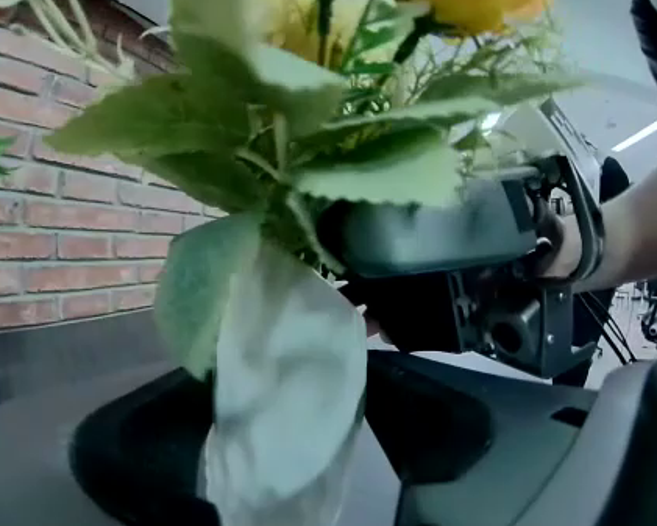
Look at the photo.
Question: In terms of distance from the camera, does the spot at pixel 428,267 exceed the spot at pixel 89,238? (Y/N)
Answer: N

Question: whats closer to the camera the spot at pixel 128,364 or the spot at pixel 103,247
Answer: Should be the spot at pixel 128,364.

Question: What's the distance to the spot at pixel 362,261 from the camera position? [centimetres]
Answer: The spot at pixel 362,261 sits about 7.5 centimetres away.

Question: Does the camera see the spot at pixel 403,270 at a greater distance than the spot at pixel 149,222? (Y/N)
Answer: N

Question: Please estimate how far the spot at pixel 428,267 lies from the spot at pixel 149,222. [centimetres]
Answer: The distance is about 58.1 centimetres.

